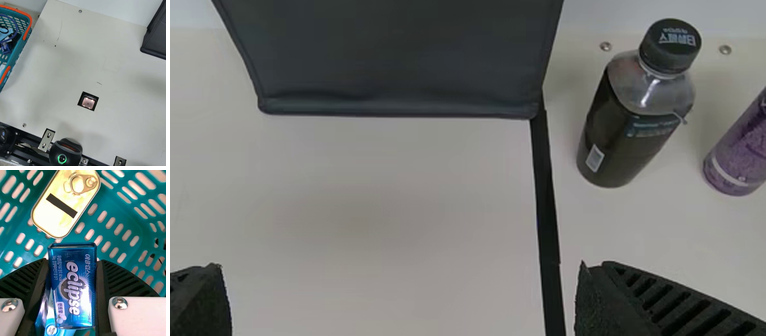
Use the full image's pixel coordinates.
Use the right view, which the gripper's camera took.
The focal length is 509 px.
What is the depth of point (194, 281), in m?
0.10
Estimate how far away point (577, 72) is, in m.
0.58
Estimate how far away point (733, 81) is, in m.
0.57
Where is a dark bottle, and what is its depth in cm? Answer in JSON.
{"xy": [638, 103], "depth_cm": 39.6}
